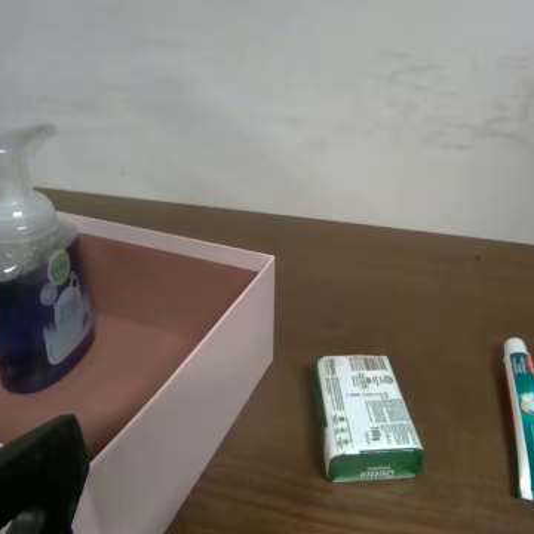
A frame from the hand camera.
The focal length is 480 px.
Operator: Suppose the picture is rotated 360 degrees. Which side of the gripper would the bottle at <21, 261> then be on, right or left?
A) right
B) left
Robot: B)
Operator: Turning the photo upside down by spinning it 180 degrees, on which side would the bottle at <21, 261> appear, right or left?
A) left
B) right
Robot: B)
